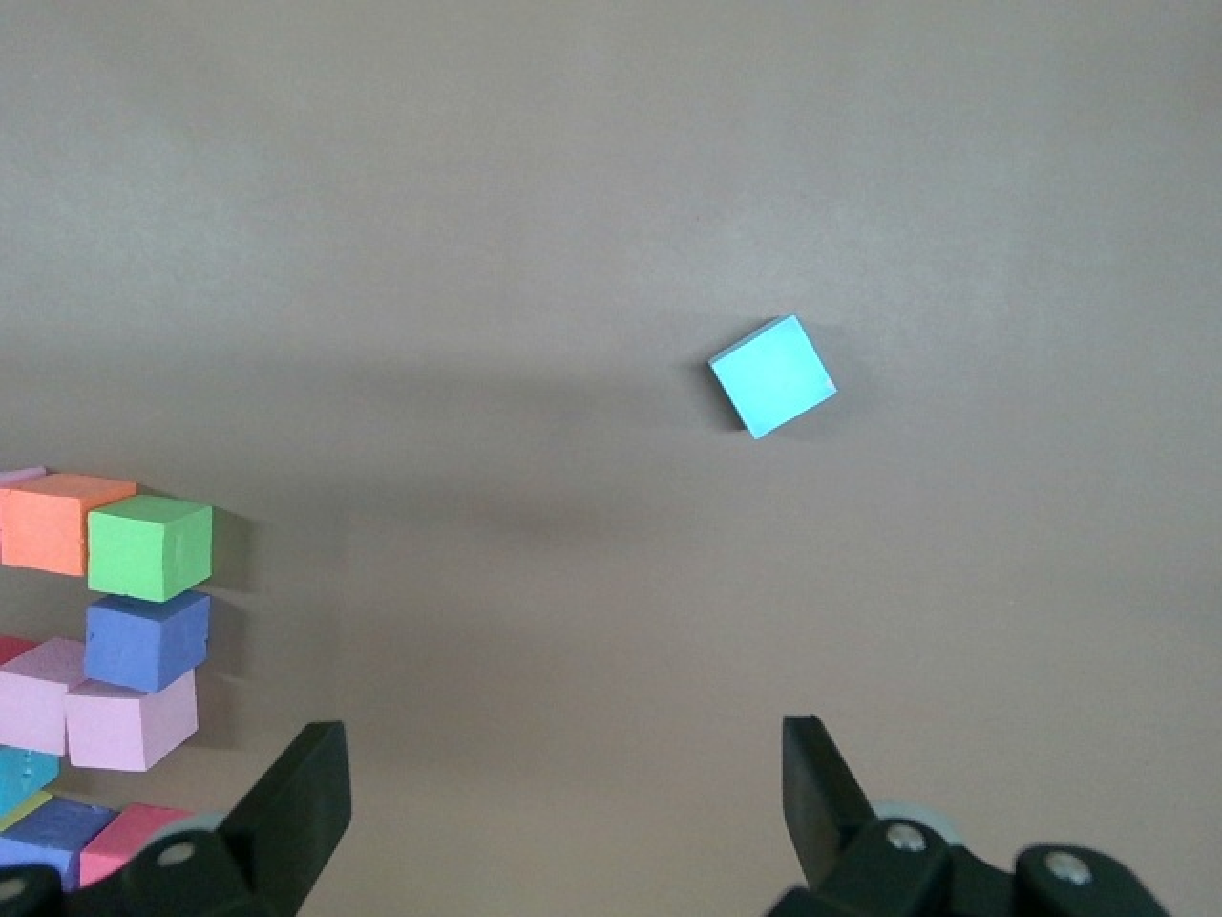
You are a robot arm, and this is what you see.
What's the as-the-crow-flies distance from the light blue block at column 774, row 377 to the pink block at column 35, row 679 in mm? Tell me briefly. That's roughly 585 mm.
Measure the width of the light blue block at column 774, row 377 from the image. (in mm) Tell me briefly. Approximately 62 mm.
